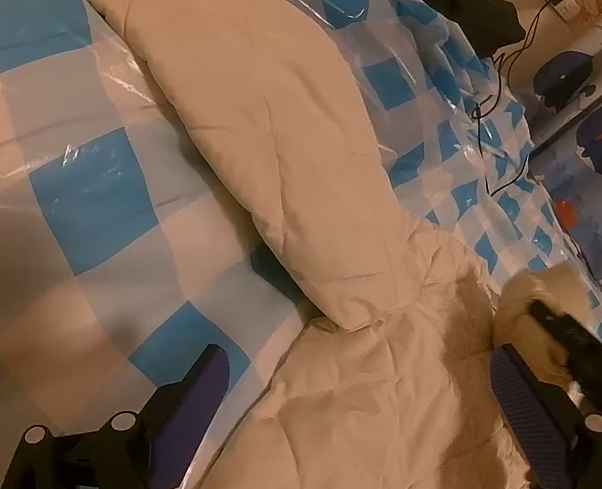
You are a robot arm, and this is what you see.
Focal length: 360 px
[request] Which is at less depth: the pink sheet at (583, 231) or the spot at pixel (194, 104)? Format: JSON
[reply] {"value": null}
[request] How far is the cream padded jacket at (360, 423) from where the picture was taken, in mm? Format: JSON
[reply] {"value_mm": 215}
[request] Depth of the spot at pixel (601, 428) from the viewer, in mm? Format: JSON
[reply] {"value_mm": 52}
